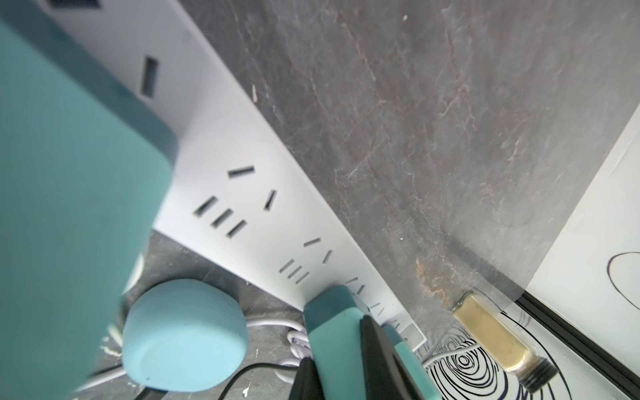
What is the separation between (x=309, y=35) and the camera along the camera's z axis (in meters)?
0.072

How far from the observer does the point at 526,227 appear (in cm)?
26.0

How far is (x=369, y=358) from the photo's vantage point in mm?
72

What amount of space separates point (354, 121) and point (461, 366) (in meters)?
0.784

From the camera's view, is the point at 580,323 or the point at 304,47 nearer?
the point at 304,47

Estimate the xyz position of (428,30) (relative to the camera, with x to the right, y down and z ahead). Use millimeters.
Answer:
(43, -61, 86)

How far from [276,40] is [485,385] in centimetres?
83.4

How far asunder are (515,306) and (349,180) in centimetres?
69.0

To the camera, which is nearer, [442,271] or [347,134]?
[347,134]

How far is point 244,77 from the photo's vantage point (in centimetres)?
7.2

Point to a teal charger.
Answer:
(331,312)

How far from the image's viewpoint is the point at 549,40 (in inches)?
4.29

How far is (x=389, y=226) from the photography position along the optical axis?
13.7 centimetres

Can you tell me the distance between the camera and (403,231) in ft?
0.490

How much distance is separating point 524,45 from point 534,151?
0.094m

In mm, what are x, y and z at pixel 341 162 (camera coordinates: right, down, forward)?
(11, -16, 104)

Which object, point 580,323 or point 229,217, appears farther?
point 580,323

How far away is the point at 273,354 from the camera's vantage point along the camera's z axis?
140 millimetres
